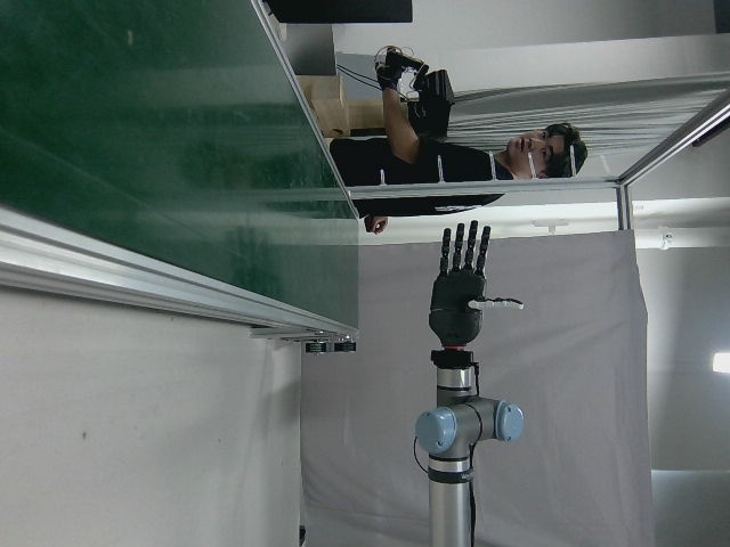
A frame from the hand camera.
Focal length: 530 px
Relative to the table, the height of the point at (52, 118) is 0.0 cm.
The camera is 13.9 cm above the table.
